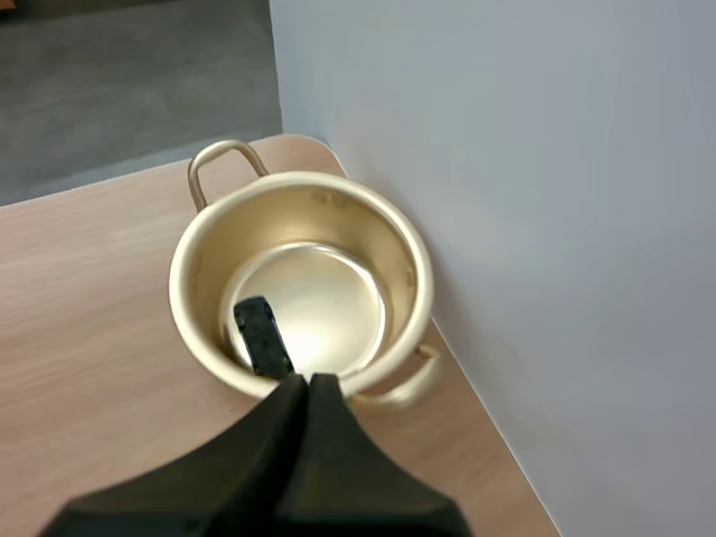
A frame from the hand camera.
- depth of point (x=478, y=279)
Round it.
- Around 26 cm
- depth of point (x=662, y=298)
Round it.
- Around 15 cm
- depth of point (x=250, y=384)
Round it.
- Around 24 cm
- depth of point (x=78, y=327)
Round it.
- Around 32 cm
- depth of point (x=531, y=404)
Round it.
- Around 26 cm
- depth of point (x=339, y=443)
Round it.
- Around 8 cm
